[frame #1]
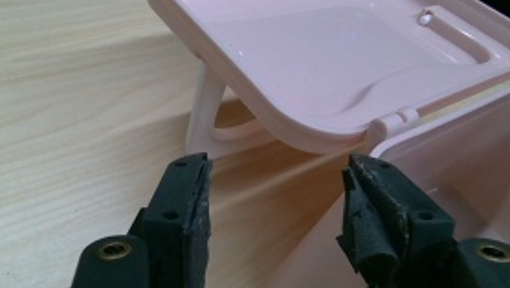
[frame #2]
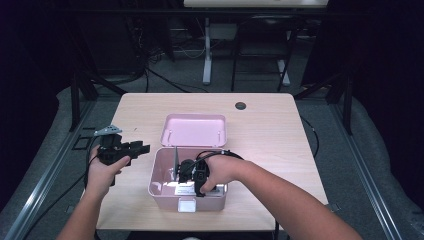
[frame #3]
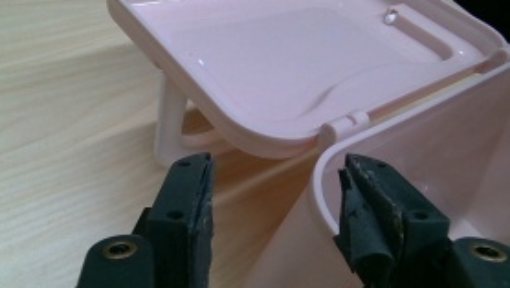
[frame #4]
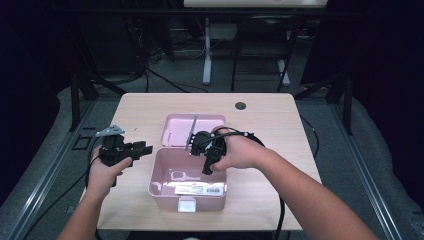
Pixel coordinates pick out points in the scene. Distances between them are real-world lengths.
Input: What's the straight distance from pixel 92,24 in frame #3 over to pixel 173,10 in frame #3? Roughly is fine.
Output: 135 mm
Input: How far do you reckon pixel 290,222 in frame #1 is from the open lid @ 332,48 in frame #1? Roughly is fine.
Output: 114 mm
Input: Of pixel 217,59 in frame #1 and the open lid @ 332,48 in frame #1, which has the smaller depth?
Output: pixel 217,59 in frame #1
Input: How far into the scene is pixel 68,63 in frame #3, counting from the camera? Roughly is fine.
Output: 308 mm
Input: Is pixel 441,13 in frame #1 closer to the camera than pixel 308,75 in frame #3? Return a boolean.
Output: false
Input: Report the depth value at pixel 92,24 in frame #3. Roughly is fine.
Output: 344 mm
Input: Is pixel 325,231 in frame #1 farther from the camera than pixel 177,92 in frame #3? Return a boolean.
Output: false
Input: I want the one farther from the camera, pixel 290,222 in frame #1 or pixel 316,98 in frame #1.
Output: pixel 290,222 in frame #1
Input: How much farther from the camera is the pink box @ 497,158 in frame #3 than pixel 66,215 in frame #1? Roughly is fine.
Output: 63 mm
